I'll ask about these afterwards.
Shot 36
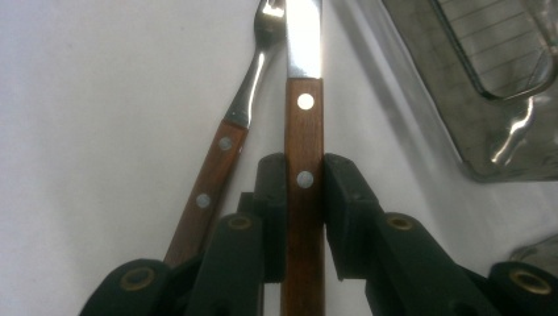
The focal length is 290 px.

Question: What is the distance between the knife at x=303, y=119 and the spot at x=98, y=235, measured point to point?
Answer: About 111 mm.

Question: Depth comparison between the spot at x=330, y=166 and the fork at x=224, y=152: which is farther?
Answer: The fork at x=224, y=152.

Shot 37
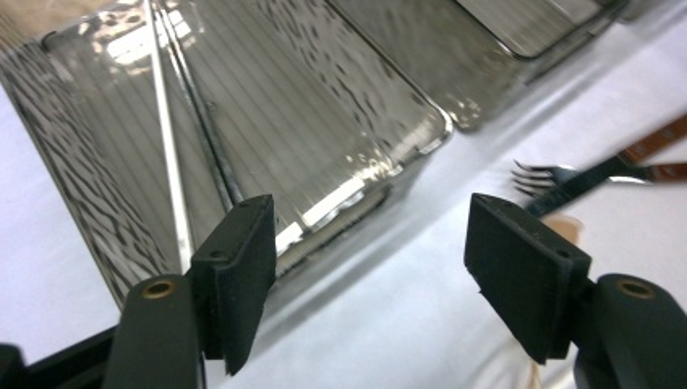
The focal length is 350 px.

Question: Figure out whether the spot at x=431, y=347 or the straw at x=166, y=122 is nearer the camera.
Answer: The spot at x=431, y=347.

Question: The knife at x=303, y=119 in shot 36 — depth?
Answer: About 88 mm.

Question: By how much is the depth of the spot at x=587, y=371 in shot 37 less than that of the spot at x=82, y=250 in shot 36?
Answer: 65 mm.

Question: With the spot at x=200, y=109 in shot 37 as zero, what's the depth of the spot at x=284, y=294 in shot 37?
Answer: About -41 mm.

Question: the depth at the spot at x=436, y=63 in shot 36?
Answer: About 127 mm.

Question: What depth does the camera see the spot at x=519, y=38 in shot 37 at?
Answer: About 278 mm.

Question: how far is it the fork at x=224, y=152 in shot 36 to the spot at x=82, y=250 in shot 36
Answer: About 80 mm.

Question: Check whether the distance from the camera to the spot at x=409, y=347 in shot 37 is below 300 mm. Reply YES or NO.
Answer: YES.

